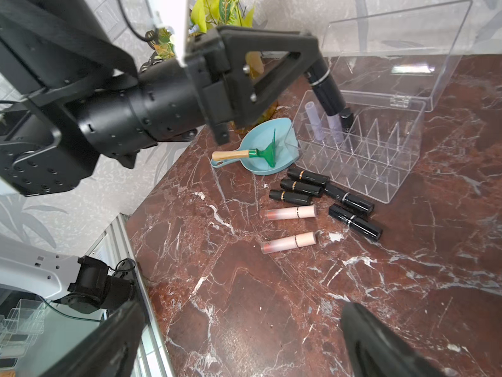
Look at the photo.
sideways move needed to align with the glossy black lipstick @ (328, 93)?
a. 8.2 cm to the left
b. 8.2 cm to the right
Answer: b.
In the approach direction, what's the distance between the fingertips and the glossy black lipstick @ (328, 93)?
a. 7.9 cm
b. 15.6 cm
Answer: b.
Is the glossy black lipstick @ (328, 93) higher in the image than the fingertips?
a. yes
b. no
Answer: a.
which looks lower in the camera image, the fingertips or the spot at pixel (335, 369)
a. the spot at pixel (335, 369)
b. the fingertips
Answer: a.
